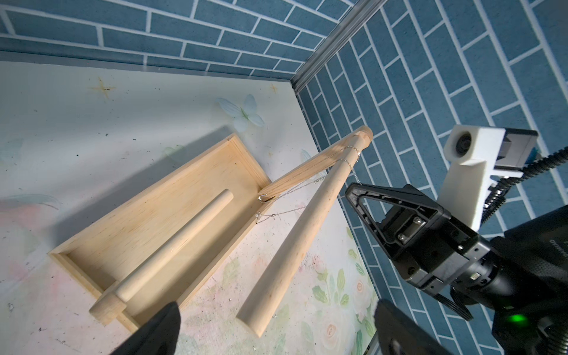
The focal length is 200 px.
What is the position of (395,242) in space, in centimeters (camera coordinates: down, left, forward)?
(4.8, -11.6, 19.6)

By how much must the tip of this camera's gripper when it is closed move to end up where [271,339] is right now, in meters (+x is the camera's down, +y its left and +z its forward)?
(0.207, 0.011, 0.273)

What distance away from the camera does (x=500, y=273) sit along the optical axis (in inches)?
6.91

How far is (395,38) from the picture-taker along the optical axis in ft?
1.45

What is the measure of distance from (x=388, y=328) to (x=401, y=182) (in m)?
0.51

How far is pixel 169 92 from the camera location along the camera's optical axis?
371 millimetres

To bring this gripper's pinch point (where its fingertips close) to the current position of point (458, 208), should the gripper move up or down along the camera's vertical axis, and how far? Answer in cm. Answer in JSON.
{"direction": "up", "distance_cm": 3.5}

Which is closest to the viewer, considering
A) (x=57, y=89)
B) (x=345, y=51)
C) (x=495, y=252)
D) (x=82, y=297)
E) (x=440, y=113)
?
(x=495, y=252)

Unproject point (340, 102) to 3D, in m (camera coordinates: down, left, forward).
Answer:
(-0.235, -0.180, 0.573)

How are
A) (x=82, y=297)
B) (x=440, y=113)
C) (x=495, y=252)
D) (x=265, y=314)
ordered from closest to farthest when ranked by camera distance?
1. (x=265, y=314)
2. (x=495, y=252)
3. (x=82, y=297)
4. (x=440, y=113)

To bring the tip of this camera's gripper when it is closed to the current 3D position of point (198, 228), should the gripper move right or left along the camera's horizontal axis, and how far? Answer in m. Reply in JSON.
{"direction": "left", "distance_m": 0.081}

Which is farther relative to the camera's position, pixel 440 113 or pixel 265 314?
pixel 440 113

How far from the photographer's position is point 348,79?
53.9 centimetres

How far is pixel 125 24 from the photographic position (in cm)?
30.1

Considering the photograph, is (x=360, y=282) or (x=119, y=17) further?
(x=360, y=282)

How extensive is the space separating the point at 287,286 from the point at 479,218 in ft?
0.57

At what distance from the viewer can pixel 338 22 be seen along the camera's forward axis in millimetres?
484

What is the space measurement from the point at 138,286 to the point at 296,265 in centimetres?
13.4

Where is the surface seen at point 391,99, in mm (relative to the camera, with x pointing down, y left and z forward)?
(-204, -274, 479)

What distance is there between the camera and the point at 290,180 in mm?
341

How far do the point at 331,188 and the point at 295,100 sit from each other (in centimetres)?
48.1

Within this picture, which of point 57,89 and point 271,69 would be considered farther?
point 271,69

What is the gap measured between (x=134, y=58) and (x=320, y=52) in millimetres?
440

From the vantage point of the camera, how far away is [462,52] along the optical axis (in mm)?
375

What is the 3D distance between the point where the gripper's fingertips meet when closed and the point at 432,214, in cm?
15.9

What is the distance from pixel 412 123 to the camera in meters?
0.46

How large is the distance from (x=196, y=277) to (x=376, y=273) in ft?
1.82
